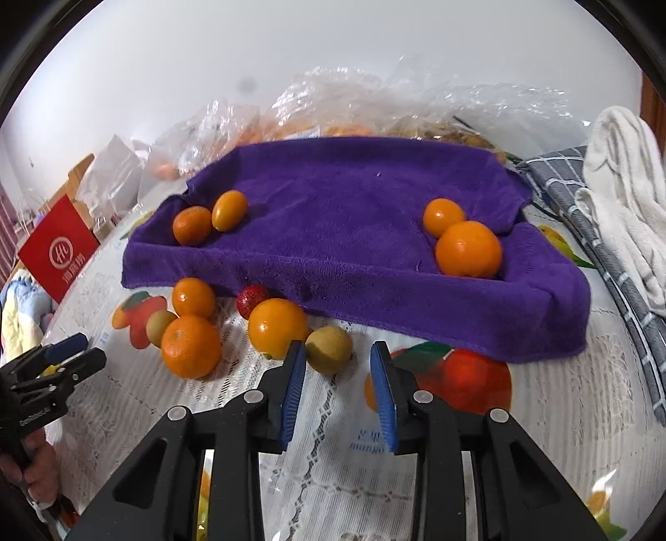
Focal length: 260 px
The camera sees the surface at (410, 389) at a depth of 8 cm.
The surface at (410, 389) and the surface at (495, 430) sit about 3 cm from each other.
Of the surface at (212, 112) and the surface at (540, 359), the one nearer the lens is the surface at (540, 359).
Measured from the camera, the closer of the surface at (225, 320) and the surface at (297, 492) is the surface at (297, 492).
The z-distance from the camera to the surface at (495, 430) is 5 cm.
